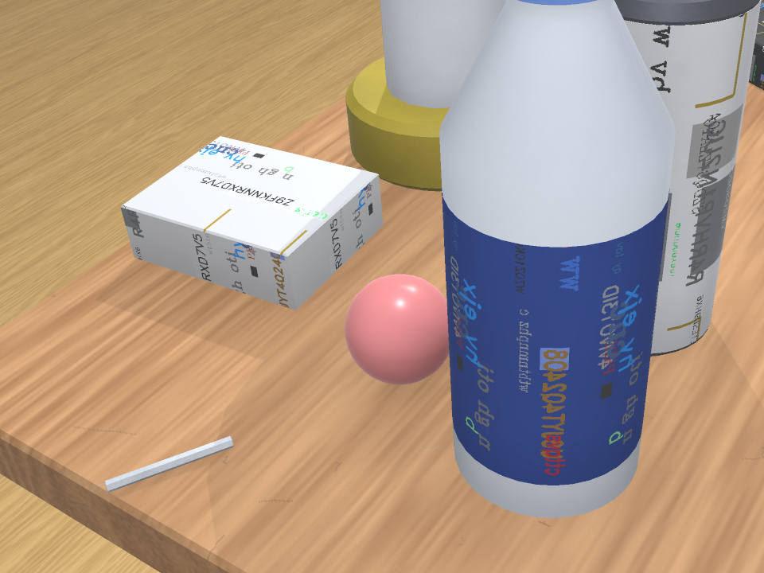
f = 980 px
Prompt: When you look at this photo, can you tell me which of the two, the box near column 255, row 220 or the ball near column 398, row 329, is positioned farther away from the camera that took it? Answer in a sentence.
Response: Of the box near column 255, row 220 and the ball near column 398, row 329, the one with the larger depth is the box.

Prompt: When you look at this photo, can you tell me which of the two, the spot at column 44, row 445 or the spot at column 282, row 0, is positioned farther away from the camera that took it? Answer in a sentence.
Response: Of the spot at column 44, row 445 and the spot at column 282, row 0, the one with the larger depth is the spot at column 282, row 0.

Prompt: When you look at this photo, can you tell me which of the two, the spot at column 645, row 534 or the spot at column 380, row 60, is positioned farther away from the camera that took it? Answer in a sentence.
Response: Of the spot at column 645, row 534 and the spot at column 380, row 60, the one with the larger depth is the spot at column 380, row 60.

